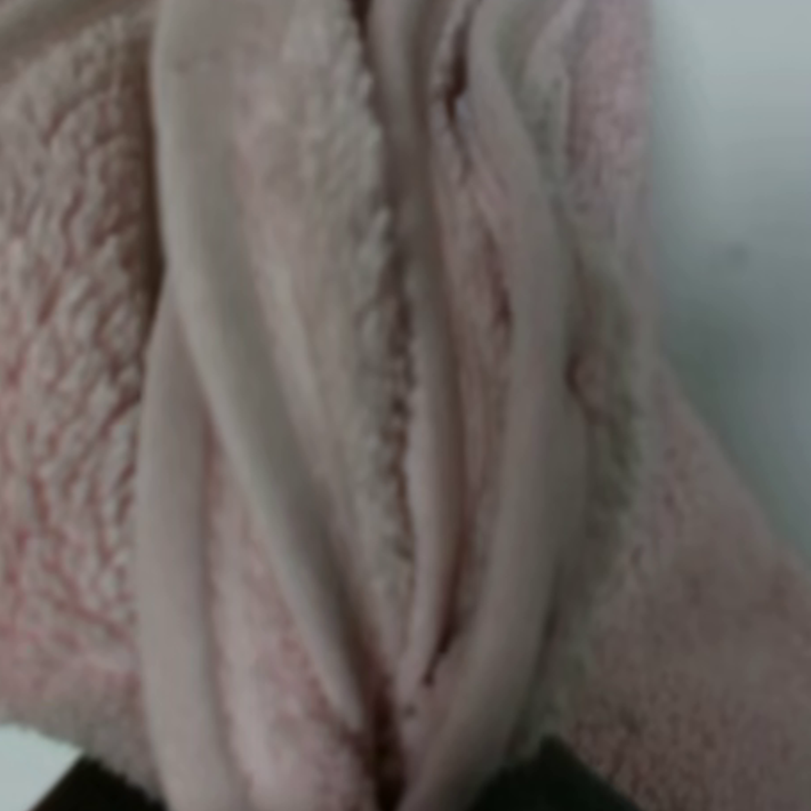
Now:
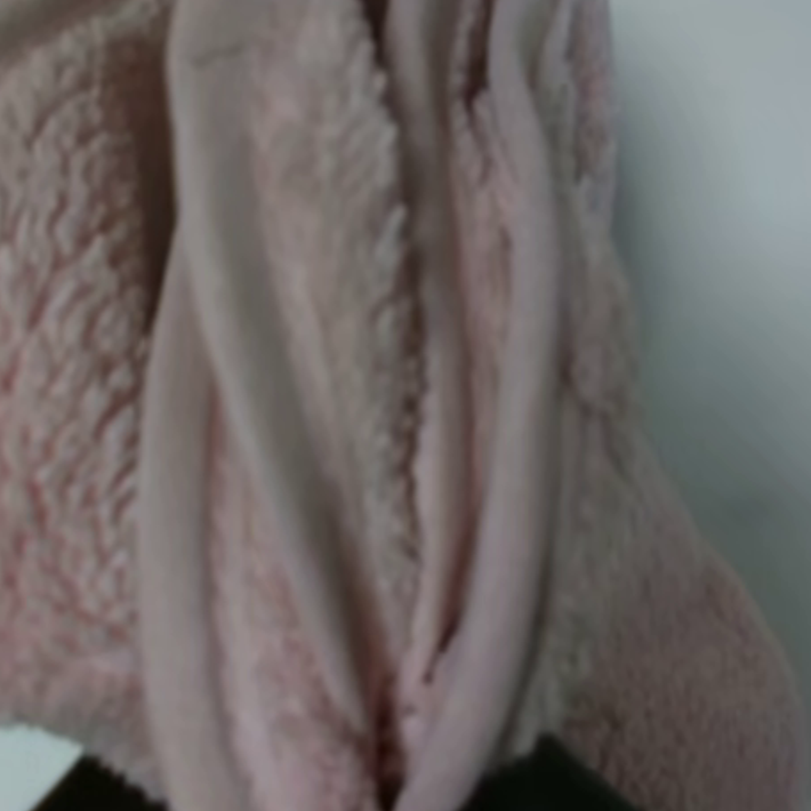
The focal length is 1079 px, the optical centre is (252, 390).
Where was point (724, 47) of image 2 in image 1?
out of view
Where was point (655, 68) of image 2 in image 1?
out of view
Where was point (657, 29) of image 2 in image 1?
out of view
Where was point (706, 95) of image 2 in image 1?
out of view
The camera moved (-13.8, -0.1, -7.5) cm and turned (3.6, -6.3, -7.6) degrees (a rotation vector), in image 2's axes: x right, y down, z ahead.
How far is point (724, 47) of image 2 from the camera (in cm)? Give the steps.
Match in image 1: out of view, so can't triangulate
Depth ≈ 29.4 cm
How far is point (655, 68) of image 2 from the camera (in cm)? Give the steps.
Match in image 1: out of view, so can't triangulate
Depth ≈ 29.5 cm
